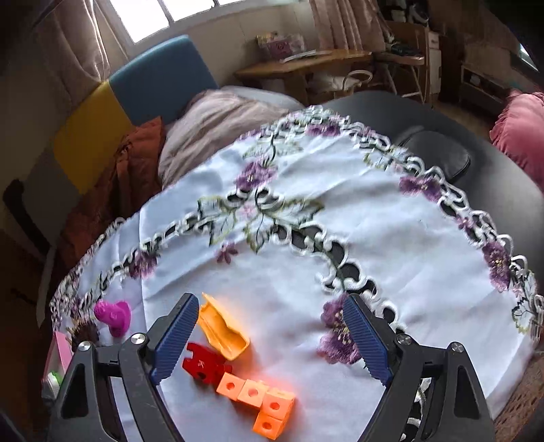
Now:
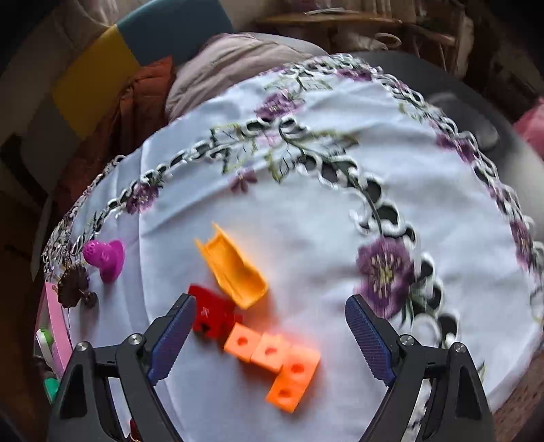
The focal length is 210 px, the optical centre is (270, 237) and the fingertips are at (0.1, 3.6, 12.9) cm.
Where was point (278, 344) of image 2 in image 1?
[258, 387]
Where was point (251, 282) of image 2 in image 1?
[236, 339]
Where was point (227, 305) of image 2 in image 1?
[218, 358]
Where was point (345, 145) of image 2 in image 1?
[313, 210]
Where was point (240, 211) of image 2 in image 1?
[225, 280]
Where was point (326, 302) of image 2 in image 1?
[298, 352]
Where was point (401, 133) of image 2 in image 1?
[364, 188]
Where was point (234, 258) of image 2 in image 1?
[221, 322]
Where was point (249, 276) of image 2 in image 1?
[233, 335]
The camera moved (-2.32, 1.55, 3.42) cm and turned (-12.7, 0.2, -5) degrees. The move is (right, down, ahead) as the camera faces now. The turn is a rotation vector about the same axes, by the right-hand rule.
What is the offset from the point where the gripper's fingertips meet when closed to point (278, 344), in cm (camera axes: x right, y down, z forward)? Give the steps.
In image 1: (258, 387)
Lens distortion: too large to triangulate
Estimated depth ≈ 11.7 cm
Right of the camera ≈ 0.5 cm
Down from the camera ≈ 6.5 cm
From the fingertips = (right, down, depth) - fingertips = (0.5, 6.5, 11.7) - (0.1, 3.6, 12.9) = (0.4, 2.9, -1.2) cm
Would closing now pinch that exact spot? no
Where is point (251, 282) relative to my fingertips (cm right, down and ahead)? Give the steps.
In image 1: (236, 339)
Lens distortion: too large to triangulate
Estimated depth ≈ 14.2 cm
Right of the camera = (x - centre x) * depth / focal length = (251 - 270) * 14.2 / 210 = -1.3 cm
Down from the camera = (y - centre y) * depth / focal length = (282 - 237) * 14.2 / 210 = 3.0 cm
From the fingertips = (right, down, depth) - fingertips = (-1.3, 3.0, 14.2) - (0.1, 3.6, 12.9) = (-1.4, -0.6, 1.3) cm
Would closing now pinch that exact spot? maybe
